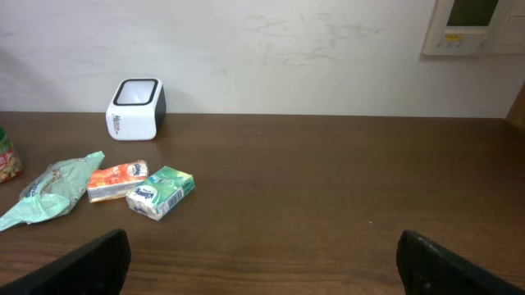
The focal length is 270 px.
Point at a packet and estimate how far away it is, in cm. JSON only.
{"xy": [157, 193], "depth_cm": 33.2}
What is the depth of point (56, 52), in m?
0.569
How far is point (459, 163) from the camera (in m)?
0.453
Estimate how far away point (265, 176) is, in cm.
41.5
